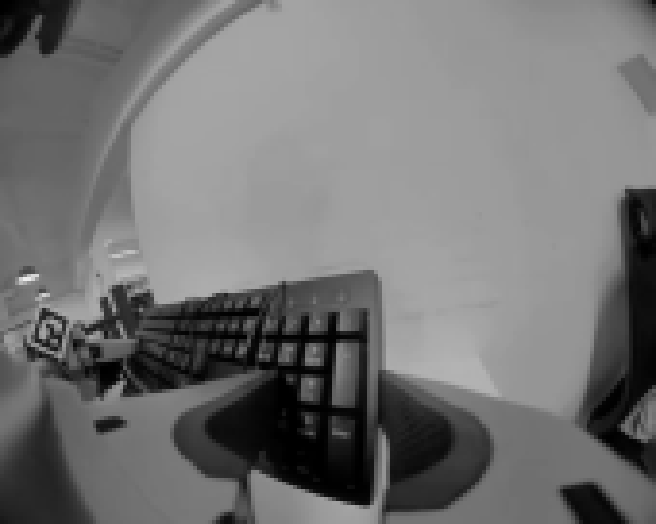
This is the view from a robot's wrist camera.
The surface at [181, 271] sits 26 in from the camera.
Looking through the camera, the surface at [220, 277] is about 23 in away.
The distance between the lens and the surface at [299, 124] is 17 in.
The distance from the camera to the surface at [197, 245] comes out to 24 in.
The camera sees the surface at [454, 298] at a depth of 15 in.
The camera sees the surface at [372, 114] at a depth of 15 in.
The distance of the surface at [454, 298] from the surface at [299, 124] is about 22 in.
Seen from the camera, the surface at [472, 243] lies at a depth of 14 in.
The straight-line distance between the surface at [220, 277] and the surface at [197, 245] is 6 in.
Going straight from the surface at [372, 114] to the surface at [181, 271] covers 33 in.
